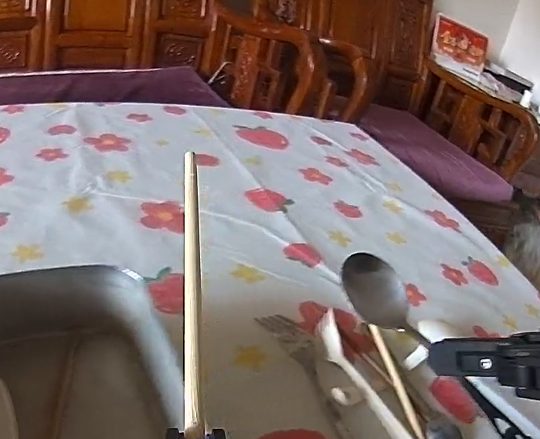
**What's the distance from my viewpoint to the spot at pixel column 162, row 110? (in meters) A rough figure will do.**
About 0.68 meters.

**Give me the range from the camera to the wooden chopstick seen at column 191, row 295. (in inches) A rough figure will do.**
About 6 inches.

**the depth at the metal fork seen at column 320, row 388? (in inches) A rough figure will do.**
About 12 inches.

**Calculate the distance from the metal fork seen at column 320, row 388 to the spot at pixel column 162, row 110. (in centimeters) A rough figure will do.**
About 50 centimeters.

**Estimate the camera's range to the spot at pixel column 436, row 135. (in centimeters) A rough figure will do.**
About 145 centimeters.

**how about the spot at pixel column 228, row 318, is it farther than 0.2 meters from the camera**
Yes.

